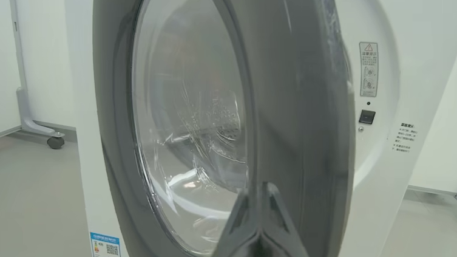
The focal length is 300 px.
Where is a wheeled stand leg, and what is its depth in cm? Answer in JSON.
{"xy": [29, 126], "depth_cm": 121.9}
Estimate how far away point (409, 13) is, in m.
0.406
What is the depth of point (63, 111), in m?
1.236
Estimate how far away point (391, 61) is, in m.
0.439
